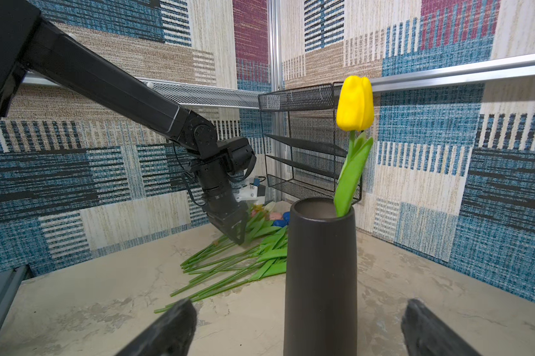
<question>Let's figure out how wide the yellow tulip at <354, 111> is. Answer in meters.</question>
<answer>~0.028 m</answer>
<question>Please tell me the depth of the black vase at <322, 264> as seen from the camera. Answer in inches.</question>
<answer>~8.6 in</answer>
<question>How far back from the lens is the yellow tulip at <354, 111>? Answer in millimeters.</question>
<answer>~183 mm</answer>
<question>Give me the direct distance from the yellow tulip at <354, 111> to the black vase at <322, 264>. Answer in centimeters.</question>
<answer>~13.8 cm</answer>
